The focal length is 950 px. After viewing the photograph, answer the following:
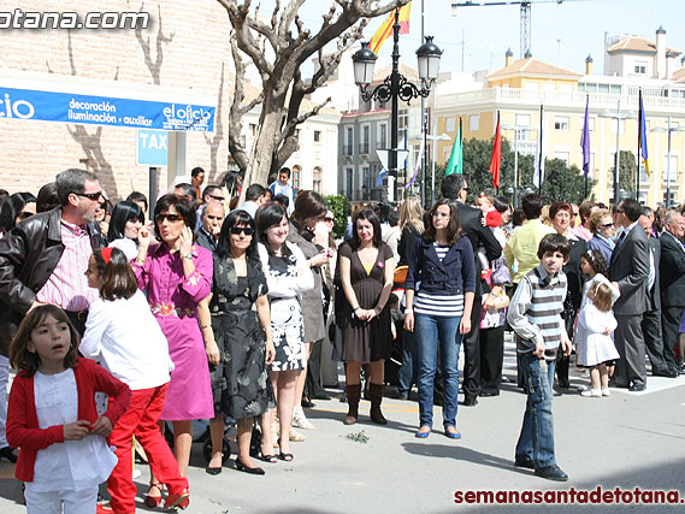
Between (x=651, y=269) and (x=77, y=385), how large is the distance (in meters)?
7.93

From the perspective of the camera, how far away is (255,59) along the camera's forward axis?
19181 millimetres

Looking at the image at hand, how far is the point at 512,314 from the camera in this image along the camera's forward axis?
23.4 feet

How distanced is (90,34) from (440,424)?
35.9ft

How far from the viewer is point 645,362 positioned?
37.3ft

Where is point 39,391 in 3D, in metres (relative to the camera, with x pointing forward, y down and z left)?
(4.55, 0.64, 1.45)

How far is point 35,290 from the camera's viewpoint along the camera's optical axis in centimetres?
606

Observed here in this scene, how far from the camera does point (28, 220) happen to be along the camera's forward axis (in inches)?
238

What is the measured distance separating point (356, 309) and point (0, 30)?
1012 centimetres

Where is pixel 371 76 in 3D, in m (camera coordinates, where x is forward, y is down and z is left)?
(17.04, -3.25, -0.52)

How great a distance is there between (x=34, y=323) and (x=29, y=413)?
43 cm

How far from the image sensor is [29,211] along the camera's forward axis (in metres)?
7.82

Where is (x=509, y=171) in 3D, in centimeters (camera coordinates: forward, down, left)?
(7421, -671, -1314)

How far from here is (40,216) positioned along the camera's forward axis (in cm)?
611

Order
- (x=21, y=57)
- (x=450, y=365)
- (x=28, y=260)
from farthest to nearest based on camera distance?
(x=21, y=57) > (x=450, y=365) > (x=28, y=260)

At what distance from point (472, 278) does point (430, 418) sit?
126 cm

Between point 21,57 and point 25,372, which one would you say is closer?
point 25,372

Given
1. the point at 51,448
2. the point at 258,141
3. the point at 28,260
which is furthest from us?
the point at 258,141

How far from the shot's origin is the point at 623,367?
416 inches

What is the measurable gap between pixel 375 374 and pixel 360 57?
30.2 ft

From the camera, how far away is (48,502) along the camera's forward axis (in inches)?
178

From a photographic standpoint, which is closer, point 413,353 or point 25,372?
point 25,372

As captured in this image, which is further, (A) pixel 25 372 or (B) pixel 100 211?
(B) pixel 100 211
